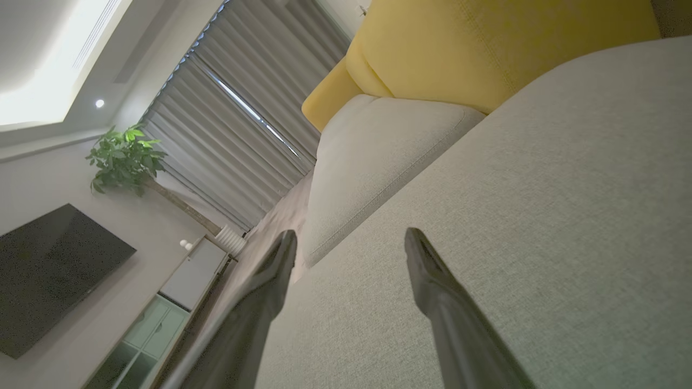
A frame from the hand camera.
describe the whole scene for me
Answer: The camera is tilted and looks along a sofa with pale grey seats and a yellow back, with two gripper fingers at the bottom. Behind it are long grey curtains, a tall leafy plant, and a dark screen on the wall above a low cabinet. A bright recessed ceiling light is at the upper left.
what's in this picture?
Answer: A tilted view of a living room from a gripper over a sofa, with curtains, a plant and a wall-mounted screen in the background.
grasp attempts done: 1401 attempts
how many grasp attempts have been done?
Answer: 1401 grasp attempts have been done.
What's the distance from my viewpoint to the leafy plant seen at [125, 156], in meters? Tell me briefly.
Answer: The leafy plant seen at [125, 156] has a depth from the camera of 2.72m.
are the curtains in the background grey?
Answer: Yes, the curtains are grey.
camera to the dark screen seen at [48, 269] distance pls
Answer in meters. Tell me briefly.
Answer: The dark screen seen at [48, 269] lies at roughly 1.88m from the camera.
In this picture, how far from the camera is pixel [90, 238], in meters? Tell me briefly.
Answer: Pixel [90, 238] is at a depth of 2.27m.
